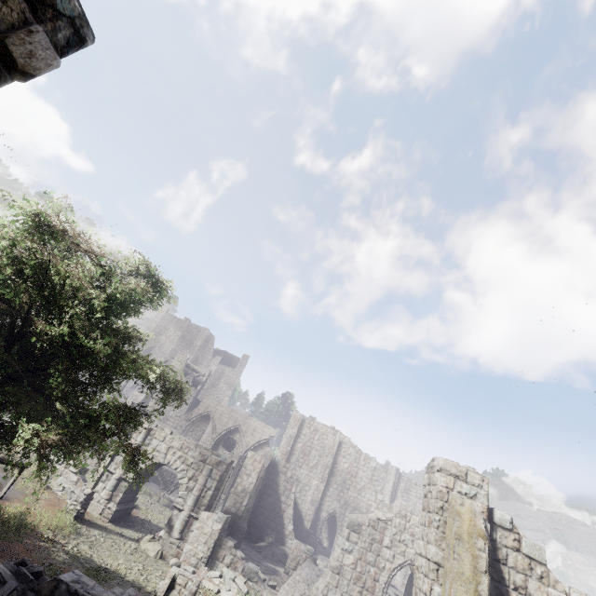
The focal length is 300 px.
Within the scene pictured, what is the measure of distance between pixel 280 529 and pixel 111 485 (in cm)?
1393

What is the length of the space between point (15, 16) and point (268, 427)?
39.4 metres

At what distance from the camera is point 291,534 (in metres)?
23.4

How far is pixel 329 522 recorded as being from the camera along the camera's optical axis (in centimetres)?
3912

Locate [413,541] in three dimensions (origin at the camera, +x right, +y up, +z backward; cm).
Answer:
(589, -1237, -1514)

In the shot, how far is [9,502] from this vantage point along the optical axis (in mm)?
11609

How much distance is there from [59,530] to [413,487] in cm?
4178

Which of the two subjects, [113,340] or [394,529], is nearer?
[113,340]

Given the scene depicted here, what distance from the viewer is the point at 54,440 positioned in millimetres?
5371

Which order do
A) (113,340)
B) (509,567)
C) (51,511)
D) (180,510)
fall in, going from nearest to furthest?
(113,340) < (509,567) < (51,511) < (180,510)

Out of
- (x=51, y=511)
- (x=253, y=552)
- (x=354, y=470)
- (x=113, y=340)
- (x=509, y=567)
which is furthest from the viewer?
(x=354, y=470)

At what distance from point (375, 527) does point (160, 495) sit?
753 inches

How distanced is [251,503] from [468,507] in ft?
55.4

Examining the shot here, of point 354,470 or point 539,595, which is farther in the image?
point 354,470

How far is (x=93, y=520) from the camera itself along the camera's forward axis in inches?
597

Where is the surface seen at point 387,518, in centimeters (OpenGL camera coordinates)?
(473, -1159, -1569)

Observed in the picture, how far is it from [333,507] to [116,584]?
26982 mm

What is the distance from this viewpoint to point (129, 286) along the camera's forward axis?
7773 mm

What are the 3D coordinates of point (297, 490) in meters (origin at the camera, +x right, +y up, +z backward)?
(-0.05, -21.54, -33.38)

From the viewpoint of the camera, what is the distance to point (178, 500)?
1638cm

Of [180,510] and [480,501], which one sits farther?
[180,510]

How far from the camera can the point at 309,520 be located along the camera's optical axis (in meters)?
31.1

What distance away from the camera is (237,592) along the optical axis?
1368 centimetres
